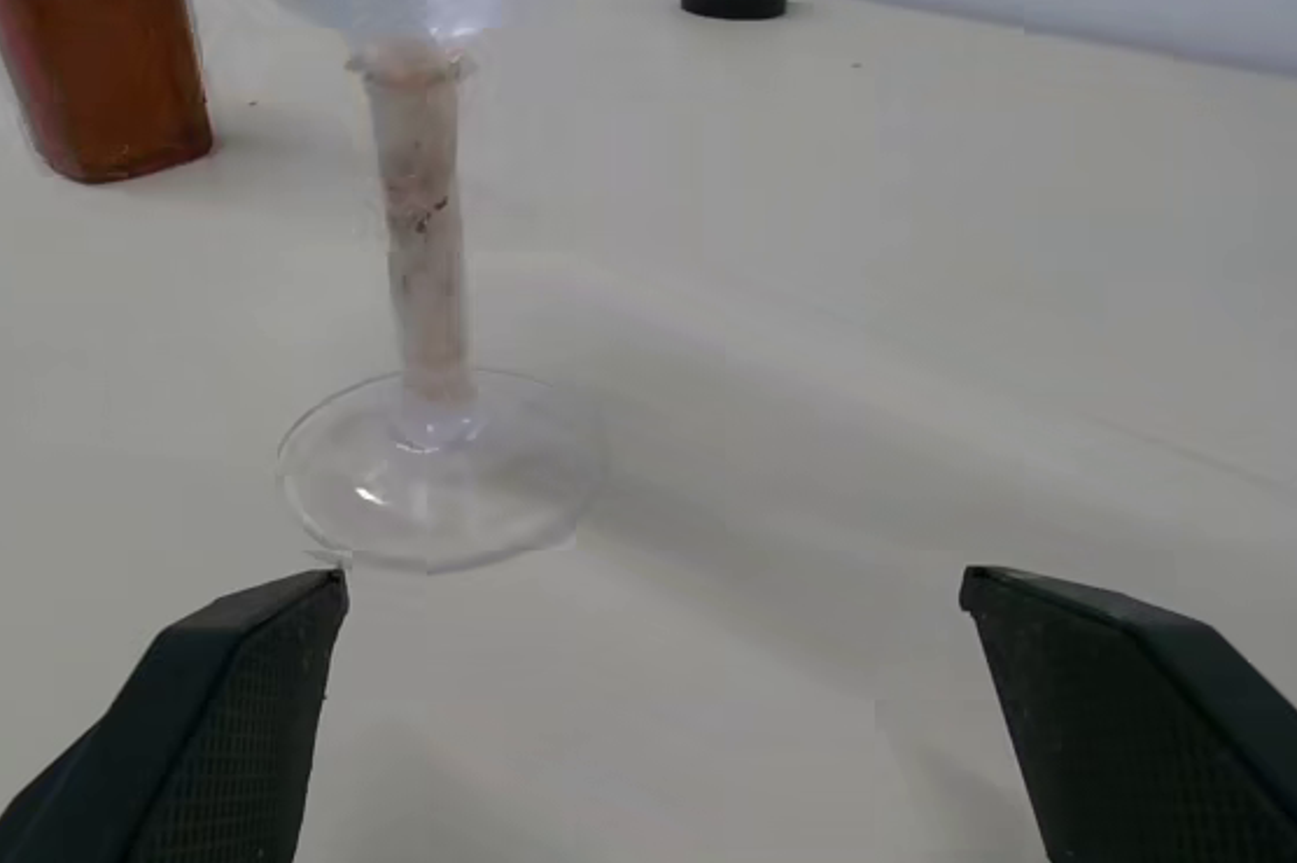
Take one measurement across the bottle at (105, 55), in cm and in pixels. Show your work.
Real size: about 5.7 cm
Edge pixels: (11, 73), (192, 39)
Size in pixels = sqrt((192 - 11)^2 + (73 - 39)^2) = 184 px
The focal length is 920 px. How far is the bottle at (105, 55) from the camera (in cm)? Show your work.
Depth = focal length * real size / size in pixels = 920 * 5.7 / 184 = 28.5 cm
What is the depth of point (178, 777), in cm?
6.1
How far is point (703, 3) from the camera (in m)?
0.505
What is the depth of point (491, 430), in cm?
20.8
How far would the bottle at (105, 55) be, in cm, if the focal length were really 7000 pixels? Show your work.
Depth = focal length * real size / size in pixels = 7000 * 5.7 / 184 = 216.8 cm
